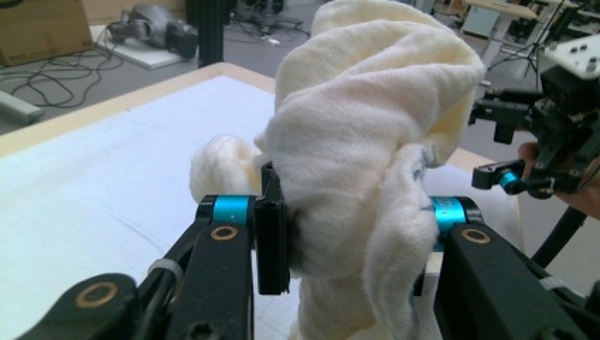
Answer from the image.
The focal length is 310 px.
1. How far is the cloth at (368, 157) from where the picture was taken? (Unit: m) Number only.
0.083
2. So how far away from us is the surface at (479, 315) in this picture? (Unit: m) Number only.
0.057
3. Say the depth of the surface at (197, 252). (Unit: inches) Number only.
2.6
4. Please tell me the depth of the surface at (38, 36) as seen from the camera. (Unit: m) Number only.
1.835
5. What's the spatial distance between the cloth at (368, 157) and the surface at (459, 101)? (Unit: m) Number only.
0.037
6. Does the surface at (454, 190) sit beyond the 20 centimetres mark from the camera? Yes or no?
yes
